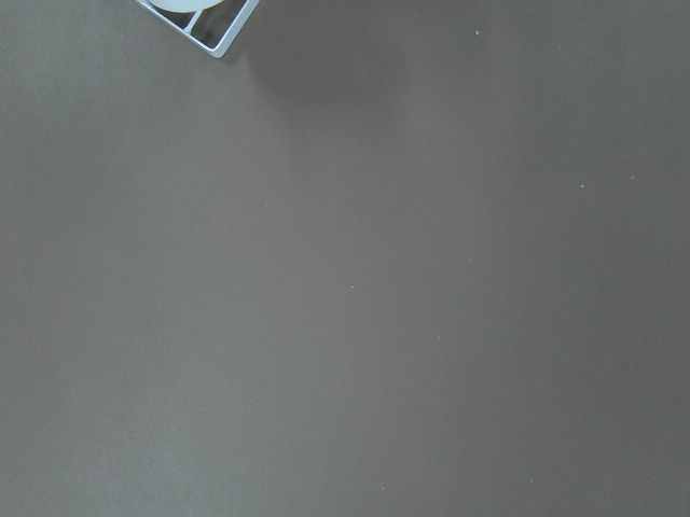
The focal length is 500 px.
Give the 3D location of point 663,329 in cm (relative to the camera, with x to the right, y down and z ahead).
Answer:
(23.2, 4.9, 36.5)

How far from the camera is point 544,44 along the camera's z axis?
0.356 m

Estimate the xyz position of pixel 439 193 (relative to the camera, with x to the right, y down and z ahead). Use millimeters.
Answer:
(68, -50, 365)

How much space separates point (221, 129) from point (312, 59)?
8.3 centimetres

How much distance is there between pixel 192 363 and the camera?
14.89 inches

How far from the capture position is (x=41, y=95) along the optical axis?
1.215 feet

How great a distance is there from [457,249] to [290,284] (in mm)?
126

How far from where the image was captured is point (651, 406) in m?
0.369

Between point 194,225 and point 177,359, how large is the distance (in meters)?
0.102

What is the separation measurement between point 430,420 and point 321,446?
0.276 feet

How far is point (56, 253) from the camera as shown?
1.237 feet

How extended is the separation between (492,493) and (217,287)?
0.258m

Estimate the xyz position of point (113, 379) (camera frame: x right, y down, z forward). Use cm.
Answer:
(-17.6, 9.0, 38.1)

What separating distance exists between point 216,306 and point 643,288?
1.029ft

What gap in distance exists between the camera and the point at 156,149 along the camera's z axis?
14.57 inches

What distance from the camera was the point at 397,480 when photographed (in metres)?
0.378

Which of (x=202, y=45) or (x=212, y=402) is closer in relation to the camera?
(x=202, y=45)

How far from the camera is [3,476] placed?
388 mm

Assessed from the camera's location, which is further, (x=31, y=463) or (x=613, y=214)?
(x=31, y=463)

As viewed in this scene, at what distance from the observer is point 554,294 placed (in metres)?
0.366
